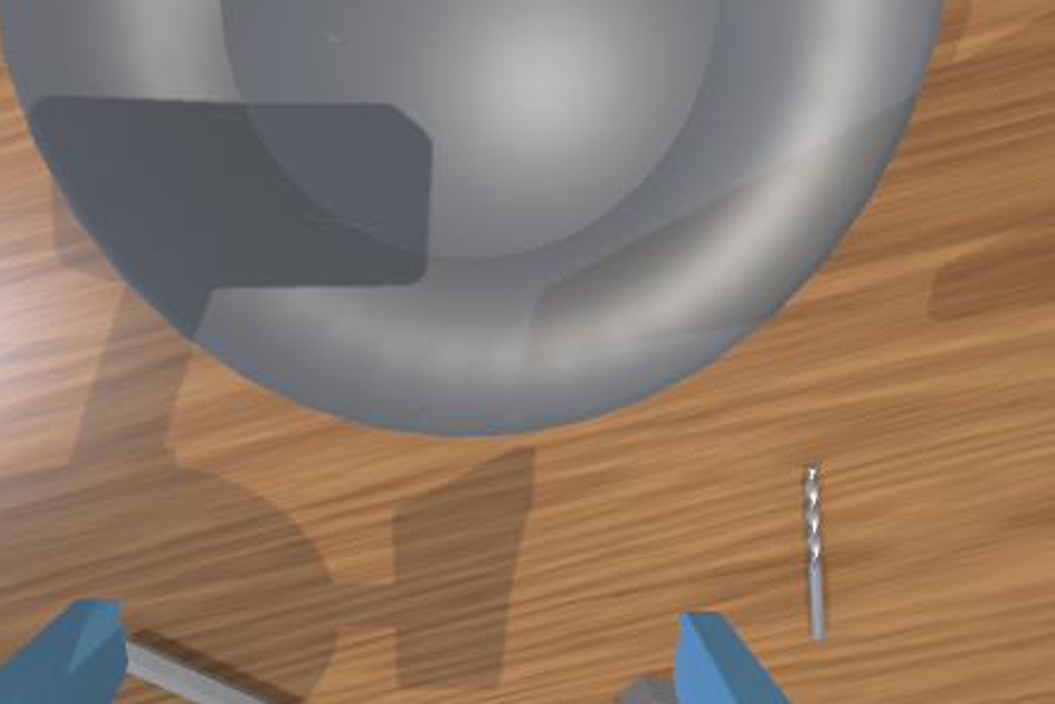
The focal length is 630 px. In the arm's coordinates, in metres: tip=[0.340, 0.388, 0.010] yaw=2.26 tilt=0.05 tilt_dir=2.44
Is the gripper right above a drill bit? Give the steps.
Drill bit: at (814, 558)
Spot straight below the gripper: (415, 408)
Error right in the image ≈ 0.118 m
Error up in the image ≈ -0.047 m
Image right, in the arm's axes = (cos(yaw), sin(yaw)) = (cos(2.26), sin(2.26)) = (-0.636, 0.772)
Image up, in the arm's axes = (-sin(yaw), cos(yaw)) = (-0.772, -0.636)
Move = error right · image right + error up · image up = 0.118 · (-0.636, 0.772) + (-0.047) · (-0.772, -0.636) = (-0.039, 0.121) m
New position = tip + move = (0.340, 0.388) + (-0.039, 0.121) = (0.301, 0.509) m
Length of the move = √((-0.039)² + 0.121²) = 0.127 m
Lined up (within 0.02 m)? 0.127 ≥ 0.02, so no
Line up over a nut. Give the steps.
Nut: at (648, 702)
Spot straight below the gripper: (415, 408)
Error right in the image ≈ 0.071 m
Error up in the image ≈ -0.093 m
Image right, in the arm's axes = (cos(yaw), sin(yaw)) = (cos(2.26), sin(2.26)) = (-0.636, 0.772)
Image up, in the arm's axes = (-sin(yaw), cos(yaw)) = (-0.772, -0.636)
Move = error right · image right + error up · image up = 0.071 · (-0.636, 0.772) + (-0.093) · (-0.772, -0.636) = (0.027, 0.114) m
New position = tip + move = (0.340, 0.388) + (0.027, 0.114) = (0.367, 0.502) m
Length of the move = √(0.027² + 0.114²) = 0.117 m
Lined up already (within 0.02 m)? 0.117 ≥ 0.02, so no
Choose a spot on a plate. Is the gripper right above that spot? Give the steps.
Plate: at (468, 114)
Spot straight below the gripper: (415, 408)
Error right in the image ≈ 0.014 m
Error up in the image ≈ 0.079 m
Image right, in the arm's axes = (cos(yaw), sin(yaw)) = (cos(2.26), sin(2.26)) = (-0.636, 0.772)
Image up, in the arm's axes = (-sin(yaw), cos(yaw)) = (-0.772, -0.636)
Move = error right · image right + error up · image up = 0.014 · (-0.636, 0.772) + 0.079 · (-0.772, -0.636) = (-0.070, -0.039) m
New position = tip + move = (0.340, 0.388) + (-0.070, -0.039) = (0.270, 0.349) m
Length of the move = √((-0.070)² + (-0.039)²) = 0.080 m
Lined up (within 0.02 m)? 0.080 ≥ 0.02, so no
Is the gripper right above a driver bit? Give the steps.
Driver bit: at (209, 688)
Spot straight below the gripper: (415, 408)
Error right in the image ≈ -0.063 m
Error up in the image ≈ -0.089 m
Image right, in the arm's axes = (cos(yaw), sin(yaw)) = (cos(2.26), sin(2.26)) = (-0.636, 0.772)
Image up, in the arm's axes = (-sin(yaw), cos(yaw)) = (-0.772, -0.636)
Move = error right · image right + error up · image up = -0.063 · (-0.636, 0.772) + (-0.089) · (-0.772, -0.636) = (0.109, 0.008) m
New position = tip + move = (0.340, 0.388) + (0.109, 0.008) = (0.449, 0.396) m
Length of the move = √(0.109² + 0.008²) = 0.109 m
Lined up (within 0.02 m)? 0.109 ≥ 0.02, so no
